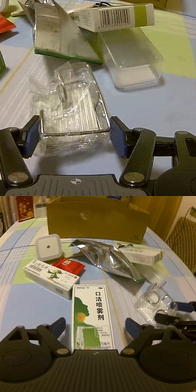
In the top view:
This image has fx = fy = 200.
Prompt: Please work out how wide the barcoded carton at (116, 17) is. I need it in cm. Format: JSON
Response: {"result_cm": 2.5}

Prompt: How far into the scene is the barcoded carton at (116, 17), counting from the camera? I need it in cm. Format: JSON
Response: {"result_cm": 19.4}

